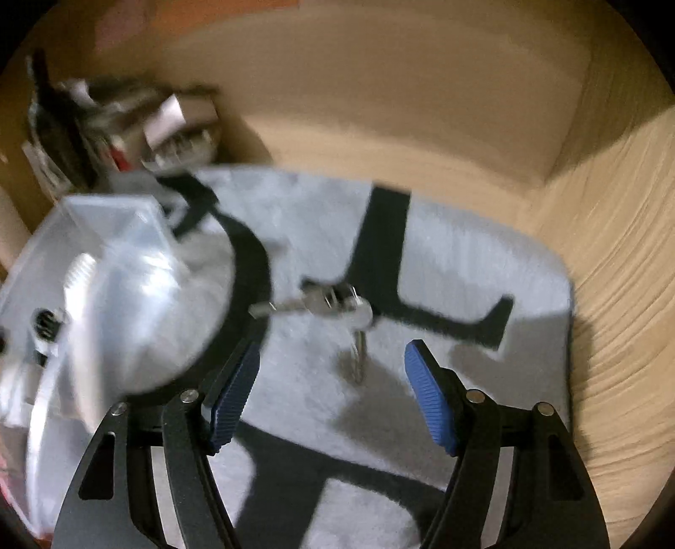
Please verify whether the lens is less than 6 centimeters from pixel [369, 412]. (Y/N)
N.
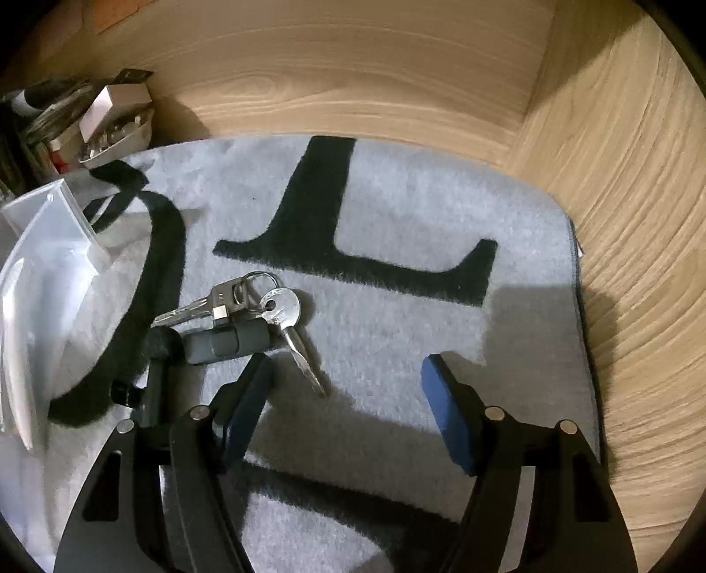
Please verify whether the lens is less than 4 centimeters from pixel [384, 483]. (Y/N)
N.
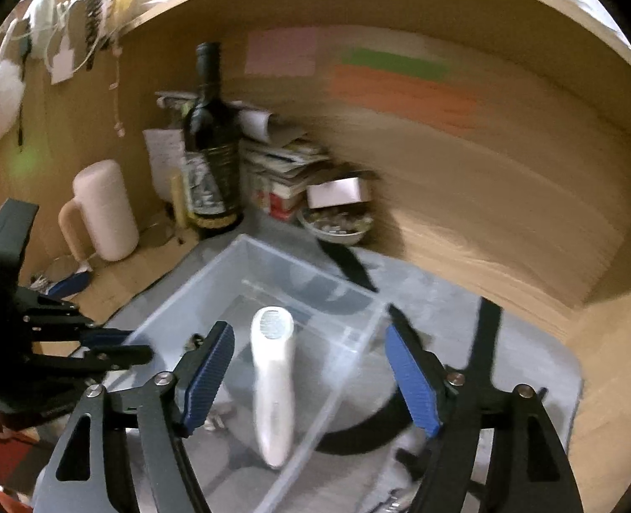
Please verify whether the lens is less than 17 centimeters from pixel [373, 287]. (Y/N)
N.
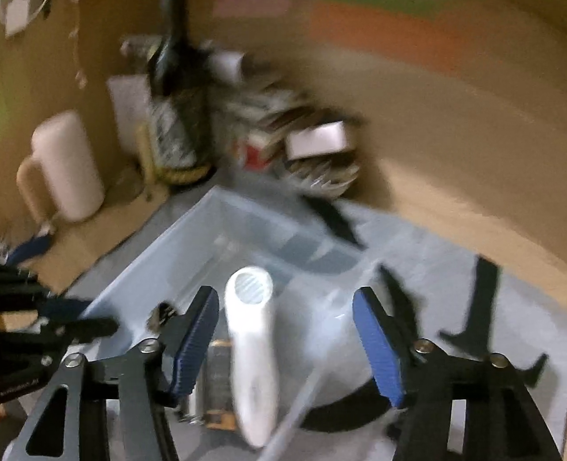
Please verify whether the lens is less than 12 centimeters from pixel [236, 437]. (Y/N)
N.
